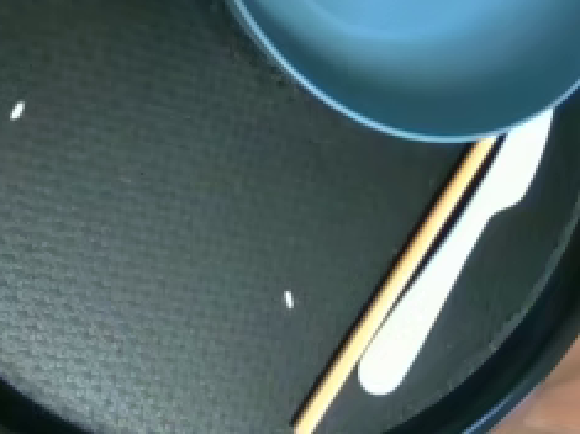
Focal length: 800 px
What's the distance from my viewpoint to point 554,18 (inches)?
=> 13.2
How much is the distance from point 482,400 to point 554,18 (inches)?
=> 6.6
is point 188,356 closer than 6 in to the camera
True or false?
=> False
What's the distance to point 482,80 from the camera position (inches)?
=> 12.9
What's the z-distance of point 534,348 from the camera (inches)?
=> 14.5
